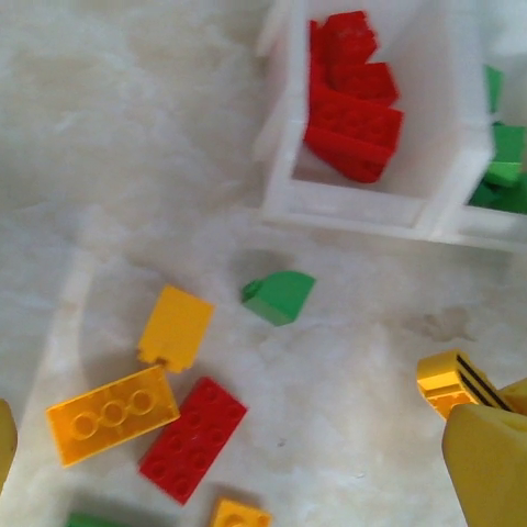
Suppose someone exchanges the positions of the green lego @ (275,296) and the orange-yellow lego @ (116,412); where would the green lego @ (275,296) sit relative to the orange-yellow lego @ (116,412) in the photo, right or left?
Left
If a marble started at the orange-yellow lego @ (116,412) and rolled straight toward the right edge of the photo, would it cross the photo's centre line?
Yes
